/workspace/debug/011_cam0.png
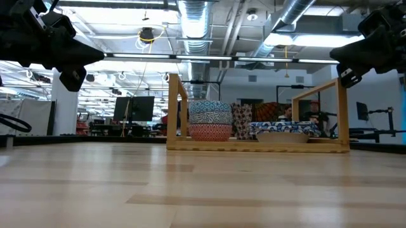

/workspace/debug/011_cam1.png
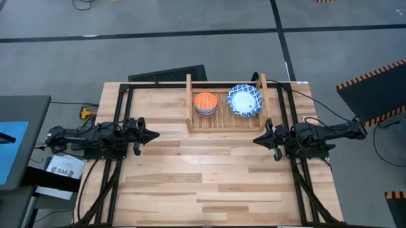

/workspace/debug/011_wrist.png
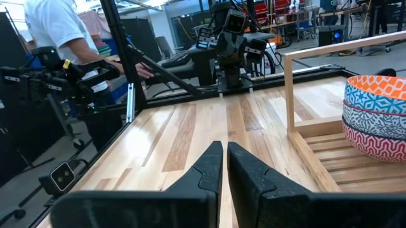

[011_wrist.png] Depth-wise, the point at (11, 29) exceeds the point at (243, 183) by 223.0 centimeters.
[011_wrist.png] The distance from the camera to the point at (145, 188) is 36.6 centimeters.
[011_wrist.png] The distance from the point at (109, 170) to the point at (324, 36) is 562.0 centimeters.
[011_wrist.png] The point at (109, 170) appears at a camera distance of 44.3 centimeters.
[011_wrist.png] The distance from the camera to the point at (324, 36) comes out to 478.6 centimeters.
